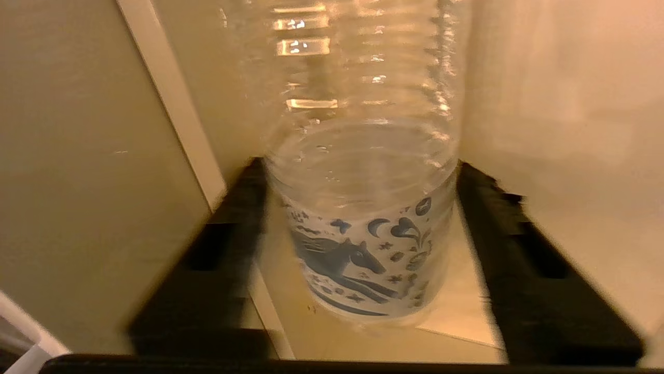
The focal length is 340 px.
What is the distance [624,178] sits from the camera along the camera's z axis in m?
0.134

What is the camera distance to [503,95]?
0.130 m

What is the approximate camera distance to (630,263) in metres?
0.156

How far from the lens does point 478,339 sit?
216 millimetres

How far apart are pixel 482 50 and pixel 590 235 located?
0.339 ft

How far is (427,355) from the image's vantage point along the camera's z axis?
218 millimetres

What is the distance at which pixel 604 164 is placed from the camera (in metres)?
0.133

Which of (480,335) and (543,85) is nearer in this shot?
(543,85)

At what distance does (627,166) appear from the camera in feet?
0.428

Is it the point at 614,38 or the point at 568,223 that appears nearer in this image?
the point at 614,38

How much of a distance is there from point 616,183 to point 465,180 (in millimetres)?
68

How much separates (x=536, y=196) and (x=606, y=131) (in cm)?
3.8

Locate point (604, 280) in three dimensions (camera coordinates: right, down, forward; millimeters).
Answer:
(137, 47, 167)

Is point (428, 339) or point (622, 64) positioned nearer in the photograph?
point (622, 64)

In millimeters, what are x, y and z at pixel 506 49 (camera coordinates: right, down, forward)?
(62, -50, 120)

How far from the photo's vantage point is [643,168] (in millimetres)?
129

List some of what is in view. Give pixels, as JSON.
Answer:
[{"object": "bottle", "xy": [363, 224]}]

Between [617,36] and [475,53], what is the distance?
42 millimetres
